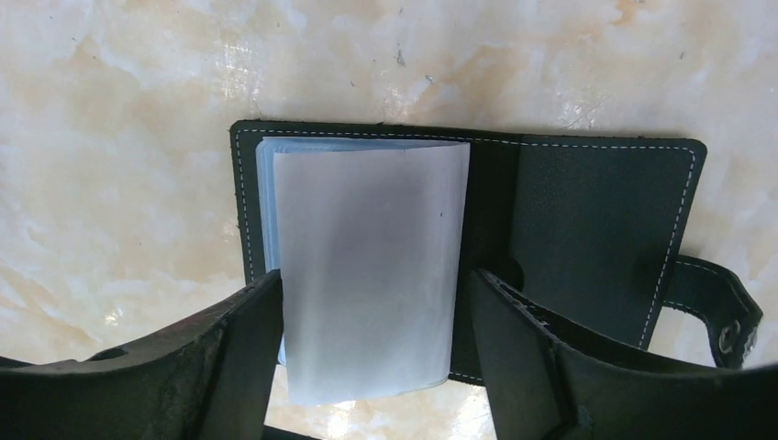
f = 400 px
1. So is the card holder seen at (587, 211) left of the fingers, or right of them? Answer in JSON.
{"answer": "right"}
